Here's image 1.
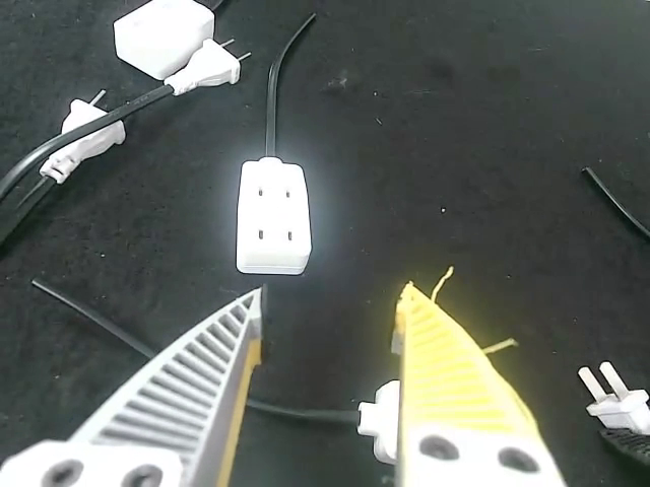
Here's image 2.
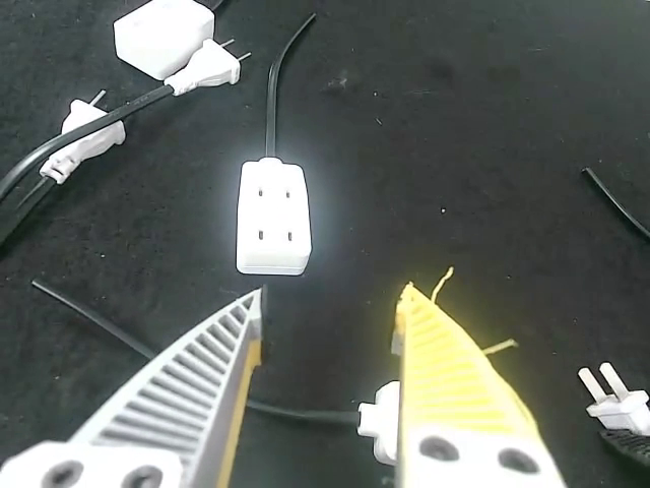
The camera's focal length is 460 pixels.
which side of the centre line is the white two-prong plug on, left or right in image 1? right
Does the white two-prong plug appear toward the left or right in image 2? right
